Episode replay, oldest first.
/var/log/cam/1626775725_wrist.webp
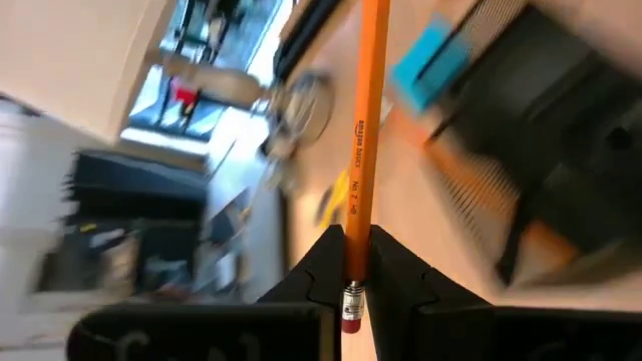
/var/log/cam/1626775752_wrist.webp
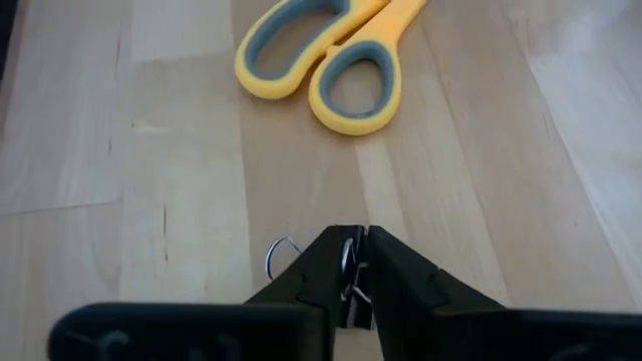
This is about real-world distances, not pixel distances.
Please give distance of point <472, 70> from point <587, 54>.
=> 0.06 m
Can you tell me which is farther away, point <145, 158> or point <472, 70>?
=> point <472, 70>
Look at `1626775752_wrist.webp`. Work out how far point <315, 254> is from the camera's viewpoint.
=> 0.08 m
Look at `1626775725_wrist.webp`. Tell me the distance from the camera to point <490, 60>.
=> 0.29 m
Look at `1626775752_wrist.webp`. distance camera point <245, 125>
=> 0.14 m
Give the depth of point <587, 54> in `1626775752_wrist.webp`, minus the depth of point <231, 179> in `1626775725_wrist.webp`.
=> -3.52 m
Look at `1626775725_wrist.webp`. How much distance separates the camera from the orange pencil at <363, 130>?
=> 0.09 m
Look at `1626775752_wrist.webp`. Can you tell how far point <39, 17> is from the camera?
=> 0.15 m
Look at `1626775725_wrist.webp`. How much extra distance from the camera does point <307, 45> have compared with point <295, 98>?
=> 0.11 m
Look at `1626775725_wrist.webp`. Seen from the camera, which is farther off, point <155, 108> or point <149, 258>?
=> point <155, 108>
